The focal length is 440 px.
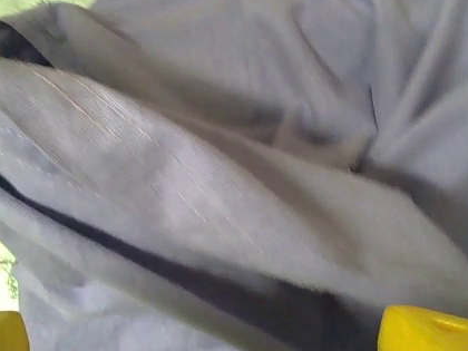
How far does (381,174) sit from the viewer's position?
0.206m

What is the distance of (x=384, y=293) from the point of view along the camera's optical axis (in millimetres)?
109

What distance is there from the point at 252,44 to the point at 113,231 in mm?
172

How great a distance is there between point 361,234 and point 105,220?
69 millimetres

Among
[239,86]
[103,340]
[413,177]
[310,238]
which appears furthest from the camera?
[239,86]

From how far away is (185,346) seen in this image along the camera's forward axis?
0.735 feet

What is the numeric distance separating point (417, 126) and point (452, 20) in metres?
0.067

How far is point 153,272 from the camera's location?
13.0 cm

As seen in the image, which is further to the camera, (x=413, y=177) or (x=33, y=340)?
(x=33, y=340)

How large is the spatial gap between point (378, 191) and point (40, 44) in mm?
276

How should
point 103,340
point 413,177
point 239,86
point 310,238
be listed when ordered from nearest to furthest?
point 310,238, point 413,177, point 103,340, point 239,86

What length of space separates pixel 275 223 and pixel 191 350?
0.461ft

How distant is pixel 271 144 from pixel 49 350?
0.571 ft

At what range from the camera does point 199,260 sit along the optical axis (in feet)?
0.418

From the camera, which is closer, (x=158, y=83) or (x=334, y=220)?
(x=334, y=220)

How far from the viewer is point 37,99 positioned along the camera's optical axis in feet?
0.356

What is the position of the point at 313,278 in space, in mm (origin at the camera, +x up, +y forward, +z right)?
(-25, 110, 19)

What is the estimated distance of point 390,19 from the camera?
22.2cm

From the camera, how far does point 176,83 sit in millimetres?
285

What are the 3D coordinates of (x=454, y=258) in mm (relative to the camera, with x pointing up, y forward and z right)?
(-22, 119, 58)

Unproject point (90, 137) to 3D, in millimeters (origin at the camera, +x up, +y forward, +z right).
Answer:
(10, 111, -37)

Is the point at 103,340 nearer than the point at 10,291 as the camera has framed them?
Yes

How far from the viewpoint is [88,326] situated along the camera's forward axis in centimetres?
24.5
